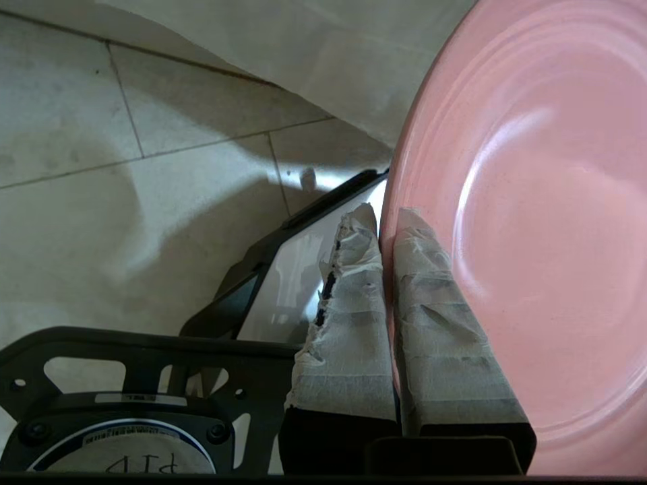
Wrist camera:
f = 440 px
(1) At what distance from the camera does point (95, 95) appear? Use mm. No need to be exact.
Solution: 597
(2) Point (346, 167) is it farther from camera than point (11, 273)? True or false?
Solution: true
(3) Depth reading at point (264, 195)? Use mm. No need to be exact.
Solution: 688
(4) How far apart are point (273, 250) and point (151, 289) in real space, point to point? Use mm. No need to be exact.
Solution: 263
(5) Based on this photo, what's the distance between point (71, 261) and point (95, 95)? Use mm. No need to be exact.
Solution: 225
(6) Between point (71, 261) and point (273, 250), which is nearer the lens?
Solution: point (273, 250)
